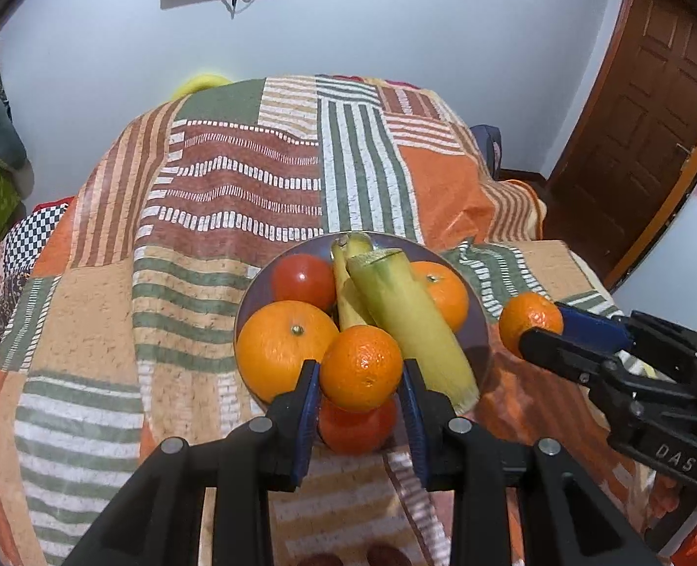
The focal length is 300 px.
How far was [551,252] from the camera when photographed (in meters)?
0.324

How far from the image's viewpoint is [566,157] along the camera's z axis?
1.561m

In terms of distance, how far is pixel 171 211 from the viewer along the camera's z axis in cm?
24.2

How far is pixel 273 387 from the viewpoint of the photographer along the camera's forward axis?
0.520ft

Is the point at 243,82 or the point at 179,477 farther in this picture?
the point at 243,82

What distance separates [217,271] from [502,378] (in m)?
0.245

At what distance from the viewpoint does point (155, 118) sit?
0.953 feet

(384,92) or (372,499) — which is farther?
(384,92)

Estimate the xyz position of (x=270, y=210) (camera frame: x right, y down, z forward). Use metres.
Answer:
(-0.081, -0.075, 0.299)

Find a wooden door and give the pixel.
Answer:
(656,123)

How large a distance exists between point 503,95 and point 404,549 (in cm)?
180.8

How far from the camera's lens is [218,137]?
289 millimetres

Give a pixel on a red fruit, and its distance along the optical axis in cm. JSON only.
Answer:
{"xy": [357, 429], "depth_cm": 14.1}

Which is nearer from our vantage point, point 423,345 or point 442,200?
point 423,345

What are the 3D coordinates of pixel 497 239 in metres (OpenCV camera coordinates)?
(0.201, -0.061, 0.372)

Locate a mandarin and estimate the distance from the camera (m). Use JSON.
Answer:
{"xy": [362, 368], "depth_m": 0.100}

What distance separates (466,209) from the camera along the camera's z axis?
325mm

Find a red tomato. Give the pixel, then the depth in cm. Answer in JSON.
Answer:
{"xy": [303, 280], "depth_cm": 20.8}

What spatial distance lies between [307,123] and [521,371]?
395 mm

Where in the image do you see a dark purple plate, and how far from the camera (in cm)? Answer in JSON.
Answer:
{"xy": [479, 336], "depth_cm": 21.6}

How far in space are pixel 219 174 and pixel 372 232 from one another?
0.167m

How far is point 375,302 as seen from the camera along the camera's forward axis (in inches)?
6.71

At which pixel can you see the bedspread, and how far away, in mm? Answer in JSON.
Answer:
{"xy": [215, 221], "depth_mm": 256}
